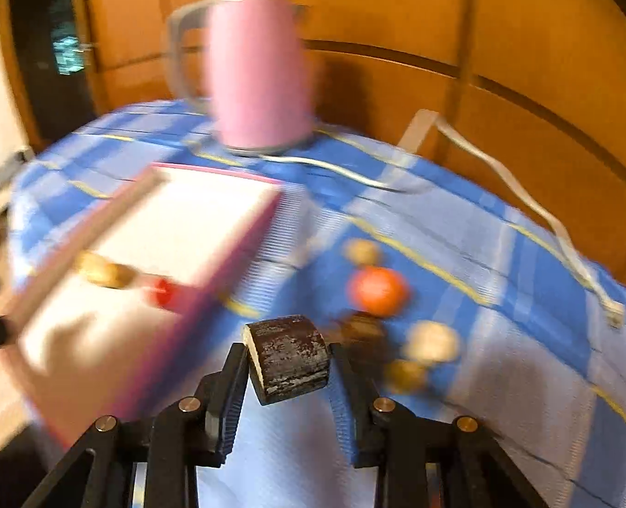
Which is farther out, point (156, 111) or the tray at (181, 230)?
Looks like point (156, 111).
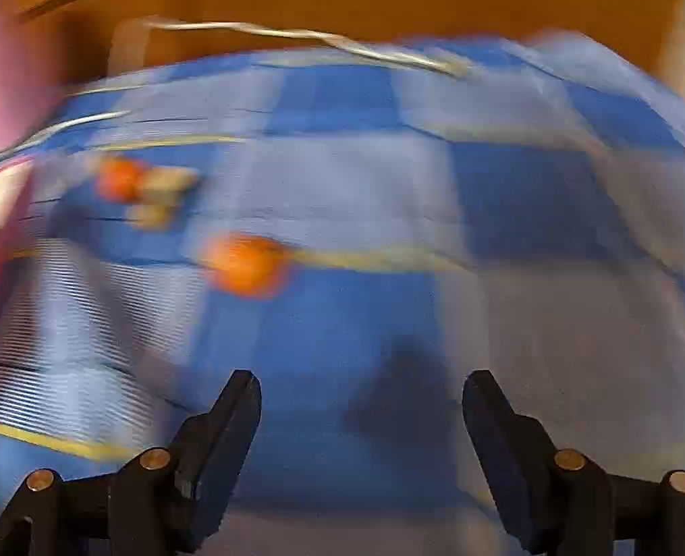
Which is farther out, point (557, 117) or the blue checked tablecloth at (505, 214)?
Looks like point (557, 117).
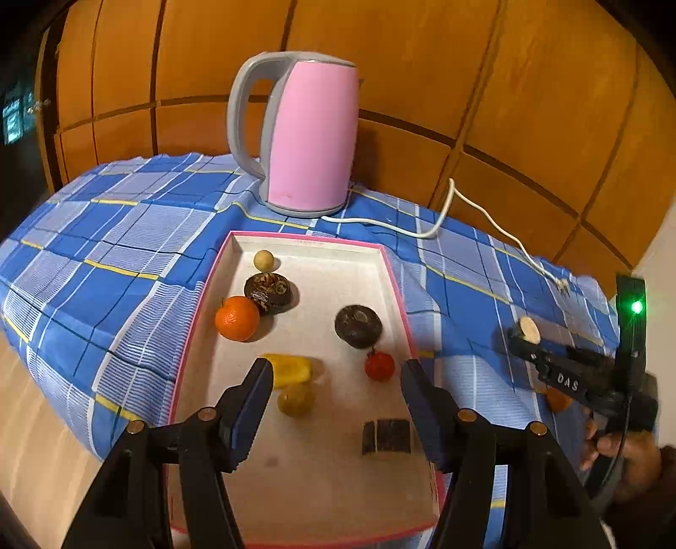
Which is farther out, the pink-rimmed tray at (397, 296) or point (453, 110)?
Looks like point (453, 110).
